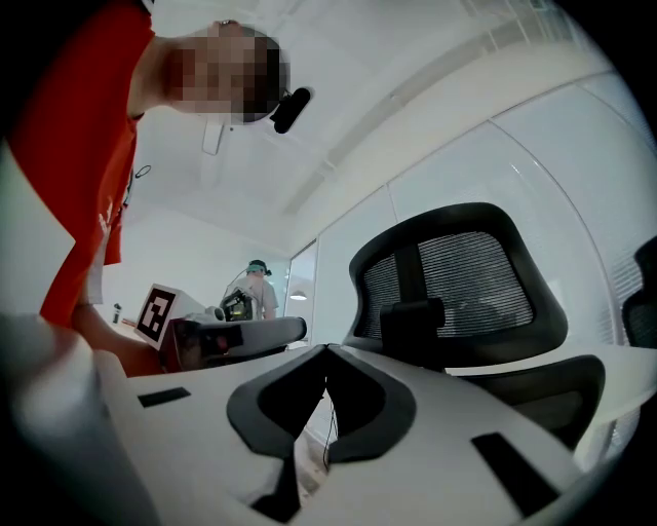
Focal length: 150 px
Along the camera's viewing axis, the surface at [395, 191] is 127.6 centimetres out.
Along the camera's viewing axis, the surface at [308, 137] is 186.4 centimetres out.
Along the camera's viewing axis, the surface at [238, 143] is 182.7 centimetres out.
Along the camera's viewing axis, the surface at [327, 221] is 207.9 centimetres out.
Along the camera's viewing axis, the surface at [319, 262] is 197.2 centimetres out.
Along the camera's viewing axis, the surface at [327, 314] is 150.4 centimetres out.
